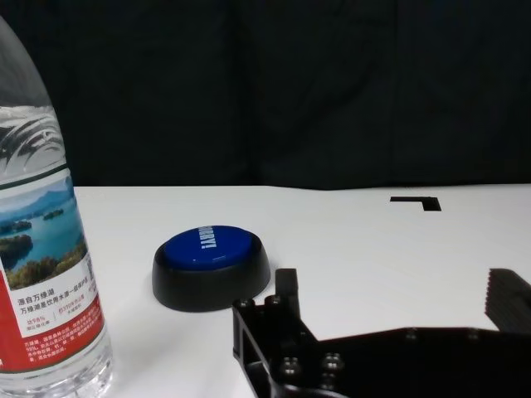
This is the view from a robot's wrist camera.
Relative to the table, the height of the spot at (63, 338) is 5 cm.
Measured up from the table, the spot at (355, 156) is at 4 cm.
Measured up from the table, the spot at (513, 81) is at 11 cm.
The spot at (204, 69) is 14 cm above the table.
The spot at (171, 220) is 0 cm above the table.
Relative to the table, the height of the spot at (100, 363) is 2 cm.
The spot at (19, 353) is 5 cm above the table.
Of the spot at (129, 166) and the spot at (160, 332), the spot at (129, 166) is higher.
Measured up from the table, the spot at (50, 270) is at 8 cm.
